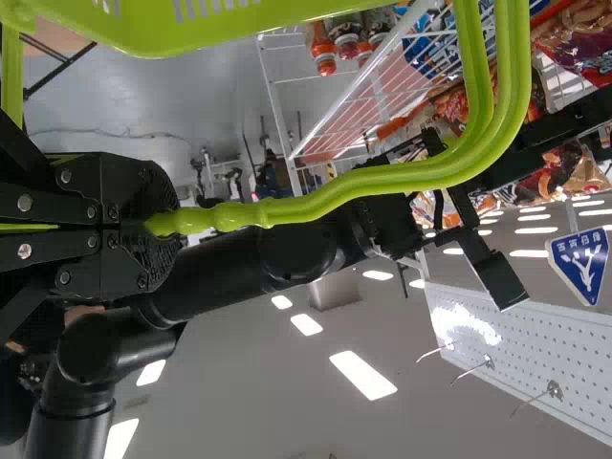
How do the green handle at (382, 179) and the spot at pixel (200, 289) compare, which is closer to the camera? Answer: green handle at (382, 179)
Range to the spot at pixel (215, 300) in cm? Roughly is fine. Just the number. Answer: 36
Is the gap between the camera and the spot at pixel (196, 293) smaller than 50 cm? Write 1 for yes and 0 for no. Answer: 1
Guess how far the spot at pixel (71, 363) is from the lens. (Unit: cm) Roughly is fine. Just the number. Answer: 34
50 cm: is the spot at pixel (76, 355) farther than that from the camera? Write 1 for yes and 0 for no. Answer: 0
